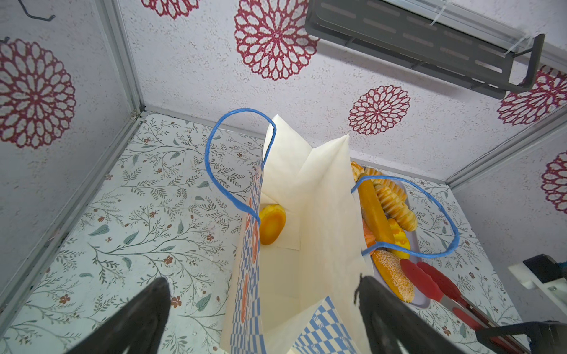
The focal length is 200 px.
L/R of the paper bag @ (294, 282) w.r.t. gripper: right
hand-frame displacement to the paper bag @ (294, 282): right by 0.064 m, then down by 0.306 m, then forward by 0.230 m
